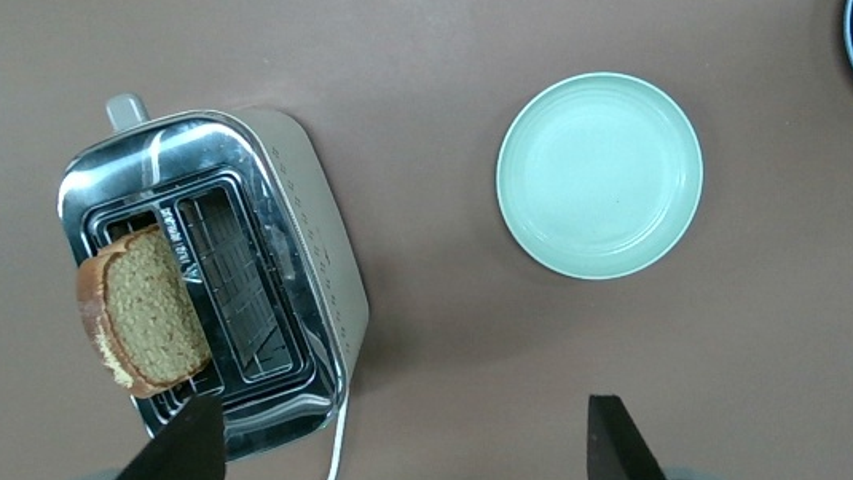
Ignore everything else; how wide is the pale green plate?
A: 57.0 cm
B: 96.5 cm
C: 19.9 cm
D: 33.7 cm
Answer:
C: 19.9 cm
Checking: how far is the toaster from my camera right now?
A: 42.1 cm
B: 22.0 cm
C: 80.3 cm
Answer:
A: 42.1 cm
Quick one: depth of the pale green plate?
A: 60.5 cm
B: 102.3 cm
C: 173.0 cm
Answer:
A: 60.5 cm
